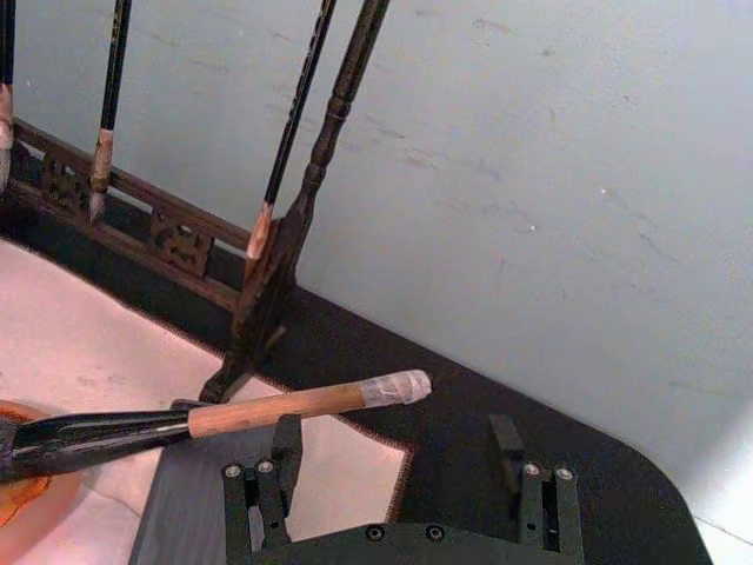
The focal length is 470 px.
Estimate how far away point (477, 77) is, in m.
0.381
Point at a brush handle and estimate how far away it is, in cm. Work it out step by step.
Pixel: (406, 387)
Edges: (188, 425), (429, 383)
Size in the image = sqrt((429 - 188)^2 + (425 - 383)^2) = 245 px
Physical size ≈ 11.4 cm
Distance = focal length * physical size / size in the image = 470 * 11.4 / 245 = 21.9 cm
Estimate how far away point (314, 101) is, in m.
0.426
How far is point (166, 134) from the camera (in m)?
0.480
